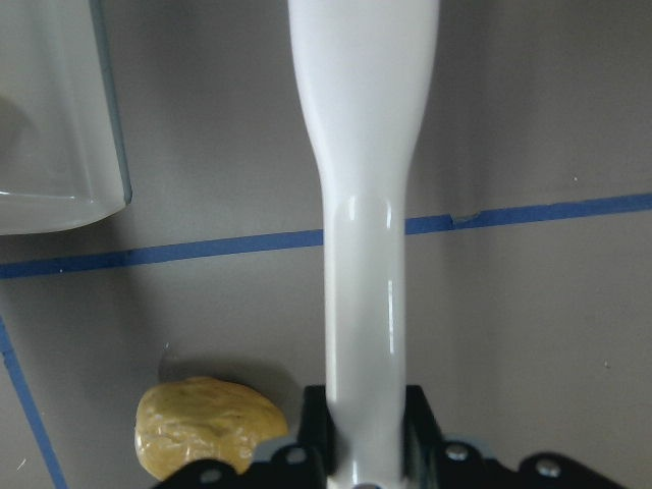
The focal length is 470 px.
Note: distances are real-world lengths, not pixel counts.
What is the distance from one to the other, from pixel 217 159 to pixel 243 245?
0.171 ft

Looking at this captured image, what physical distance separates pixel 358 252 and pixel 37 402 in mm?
310

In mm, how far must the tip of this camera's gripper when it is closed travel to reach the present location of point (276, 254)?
140

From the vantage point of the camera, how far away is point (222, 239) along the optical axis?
0.281 meters

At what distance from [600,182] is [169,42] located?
0.244 metres

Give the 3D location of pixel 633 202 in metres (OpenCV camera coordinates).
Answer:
(0.172, -0.025, 0.265)

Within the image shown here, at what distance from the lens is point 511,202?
26.7cm

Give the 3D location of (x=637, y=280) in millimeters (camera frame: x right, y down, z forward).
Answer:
(185, 21, 281)

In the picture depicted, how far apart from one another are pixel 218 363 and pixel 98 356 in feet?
0.262

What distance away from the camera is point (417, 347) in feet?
0.991

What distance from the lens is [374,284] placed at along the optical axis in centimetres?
12.7

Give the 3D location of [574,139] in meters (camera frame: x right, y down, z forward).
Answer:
(0.133, -0.058, 0.254)

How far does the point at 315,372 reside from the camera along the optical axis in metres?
0.312

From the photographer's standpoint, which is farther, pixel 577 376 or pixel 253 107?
pixel 577 376

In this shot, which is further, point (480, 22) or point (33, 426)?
point (33, 426)

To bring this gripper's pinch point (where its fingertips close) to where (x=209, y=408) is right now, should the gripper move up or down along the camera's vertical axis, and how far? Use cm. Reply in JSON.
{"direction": "down", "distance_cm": 3.7}

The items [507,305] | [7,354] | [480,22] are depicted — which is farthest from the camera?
[7,354]

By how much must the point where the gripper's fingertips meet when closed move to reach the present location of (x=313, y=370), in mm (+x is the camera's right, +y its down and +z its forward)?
(-22, 24, 151)

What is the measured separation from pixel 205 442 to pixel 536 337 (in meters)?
0.209

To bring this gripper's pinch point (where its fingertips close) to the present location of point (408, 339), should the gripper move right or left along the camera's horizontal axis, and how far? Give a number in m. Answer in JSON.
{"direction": "right", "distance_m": 0.039}

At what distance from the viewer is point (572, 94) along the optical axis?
9.71 inches

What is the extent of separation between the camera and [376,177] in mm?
125

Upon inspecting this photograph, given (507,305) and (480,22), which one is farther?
(507,305)

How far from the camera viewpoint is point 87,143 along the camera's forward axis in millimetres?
264

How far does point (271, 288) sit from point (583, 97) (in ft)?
0.666

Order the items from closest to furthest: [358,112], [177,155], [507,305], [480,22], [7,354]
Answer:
[358,112]
[480,22]
[177,155]
[507,305]
[7,354]

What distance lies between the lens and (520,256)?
278mm
